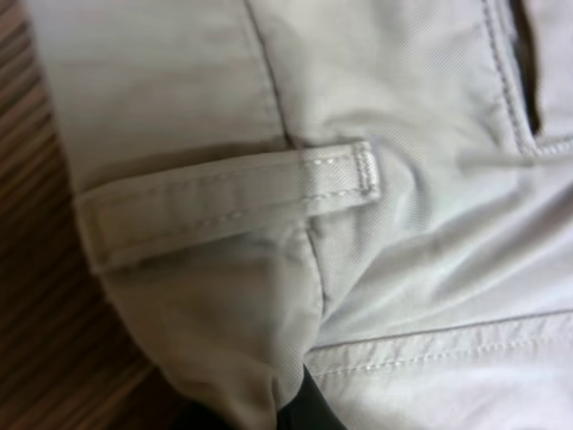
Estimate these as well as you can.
Which is farther away in this picture, pixel 542,389 or pixel 370,174? Reply in plain English.
Answer: I'd go with pixel 542,389.
At what distance from the camera does pixel 456,384 appear? Reply in plain English.
Answer: Close to 11.8 cm.
At what distance from the camera does pixel 347,341 appear? Reply in plain English.
Answer: Somewhere near 10.9 cm.
how far away is pixel 429,204 from the camera in this shot
Reply in plain English.
Answer: It's roughly 10.2 cm from the lens.
If I drew a straight line from pixel 429,54 to pixel 456,384, how long would it be? Reply in plain English.
Answer: approx 9.4 cm
